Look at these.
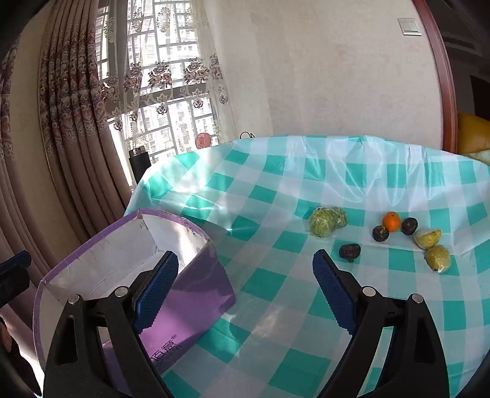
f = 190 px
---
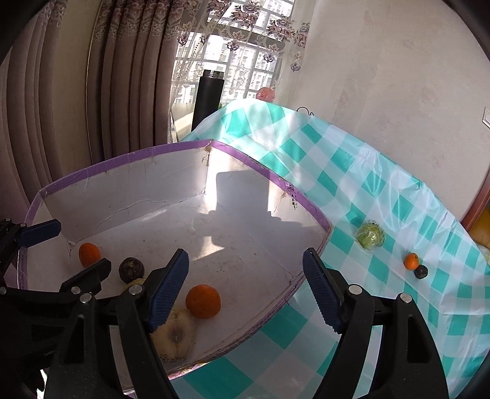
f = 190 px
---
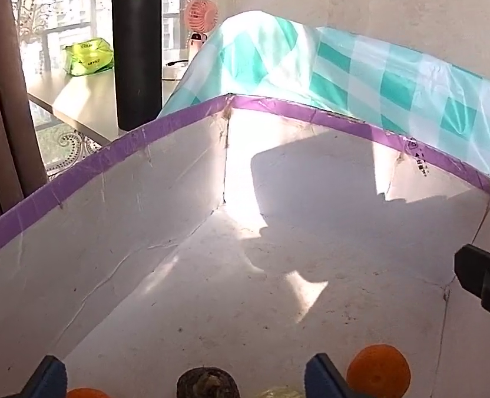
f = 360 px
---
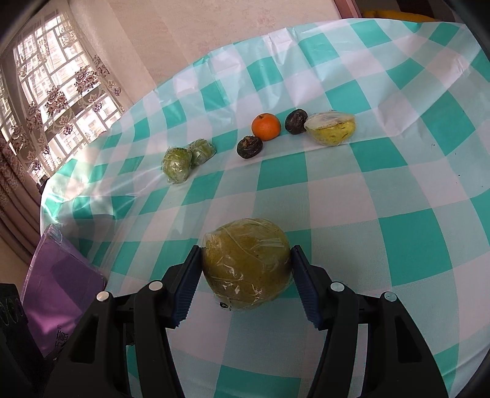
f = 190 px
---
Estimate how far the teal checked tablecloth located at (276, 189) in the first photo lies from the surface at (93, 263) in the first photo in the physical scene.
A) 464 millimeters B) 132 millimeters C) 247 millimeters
A
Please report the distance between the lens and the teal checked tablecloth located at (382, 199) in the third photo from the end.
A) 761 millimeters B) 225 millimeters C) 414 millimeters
C
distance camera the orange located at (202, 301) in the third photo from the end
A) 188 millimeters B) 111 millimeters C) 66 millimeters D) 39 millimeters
A
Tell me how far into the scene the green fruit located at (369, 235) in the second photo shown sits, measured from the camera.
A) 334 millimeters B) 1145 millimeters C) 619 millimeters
A
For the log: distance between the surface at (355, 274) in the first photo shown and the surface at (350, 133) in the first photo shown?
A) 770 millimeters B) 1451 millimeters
A
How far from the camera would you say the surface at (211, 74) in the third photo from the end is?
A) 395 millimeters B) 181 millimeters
A
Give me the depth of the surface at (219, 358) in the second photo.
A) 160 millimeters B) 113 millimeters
A
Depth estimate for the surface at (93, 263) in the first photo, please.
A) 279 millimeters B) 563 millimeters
A
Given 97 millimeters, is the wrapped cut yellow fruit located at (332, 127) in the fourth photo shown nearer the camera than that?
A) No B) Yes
A
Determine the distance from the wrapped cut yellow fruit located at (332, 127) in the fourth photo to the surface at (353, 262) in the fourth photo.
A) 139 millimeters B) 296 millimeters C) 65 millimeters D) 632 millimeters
A
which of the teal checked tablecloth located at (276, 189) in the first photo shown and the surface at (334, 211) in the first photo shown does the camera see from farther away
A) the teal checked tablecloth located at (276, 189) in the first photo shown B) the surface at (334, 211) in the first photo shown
A
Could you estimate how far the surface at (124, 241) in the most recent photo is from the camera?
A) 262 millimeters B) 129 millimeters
A
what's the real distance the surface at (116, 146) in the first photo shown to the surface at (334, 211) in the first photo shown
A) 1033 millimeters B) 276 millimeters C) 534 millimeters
A
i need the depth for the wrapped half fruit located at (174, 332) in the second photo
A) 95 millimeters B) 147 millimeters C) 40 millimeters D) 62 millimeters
B
